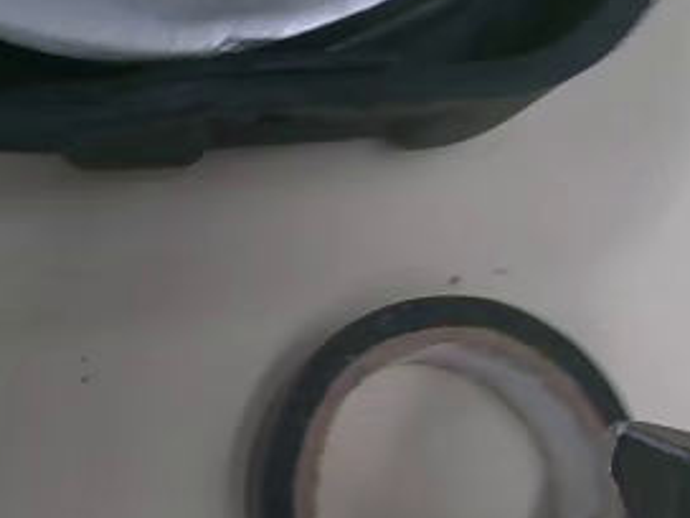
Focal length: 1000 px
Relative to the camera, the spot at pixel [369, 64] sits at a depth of 12.7 cm.
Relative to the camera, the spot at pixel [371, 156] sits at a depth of 14.5 cm.
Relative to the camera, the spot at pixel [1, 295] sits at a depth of 12.7 cm.
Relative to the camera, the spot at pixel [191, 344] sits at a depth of 13.2 cm.
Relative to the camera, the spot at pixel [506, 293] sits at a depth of 14.4 cm.
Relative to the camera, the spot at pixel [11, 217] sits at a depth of 13.0 cm.
